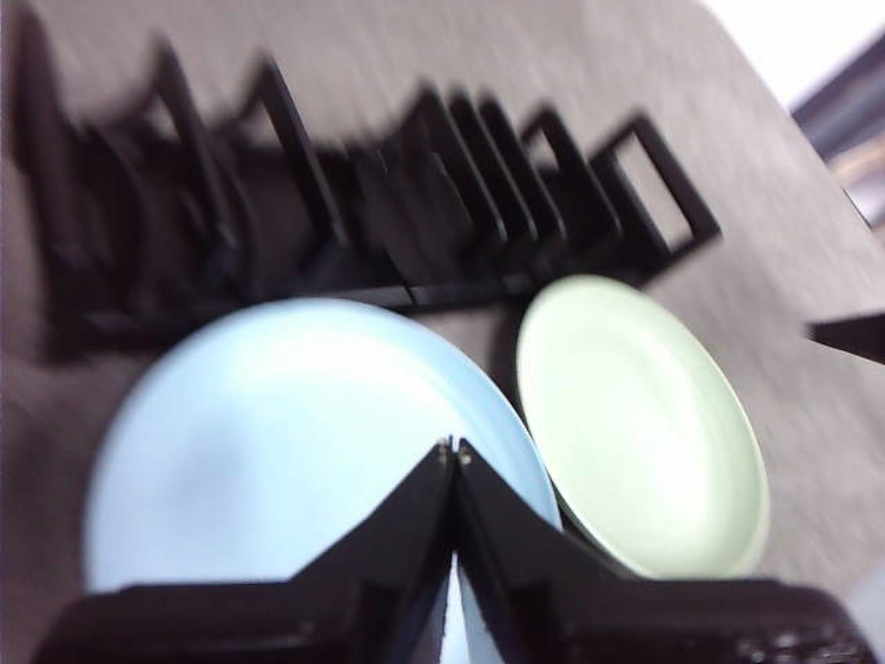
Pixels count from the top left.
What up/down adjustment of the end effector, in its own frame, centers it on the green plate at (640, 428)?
down: 13.3 cm

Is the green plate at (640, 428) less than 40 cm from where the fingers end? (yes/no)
yes

